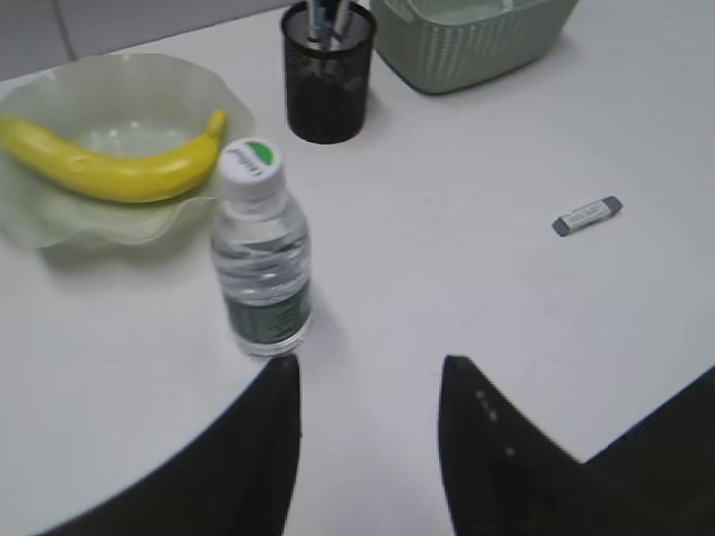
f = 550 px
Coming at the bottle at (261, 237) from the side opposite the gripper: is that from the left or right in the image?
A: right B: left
B
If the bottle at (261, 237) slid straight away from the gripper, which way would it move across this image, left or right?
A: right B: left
B
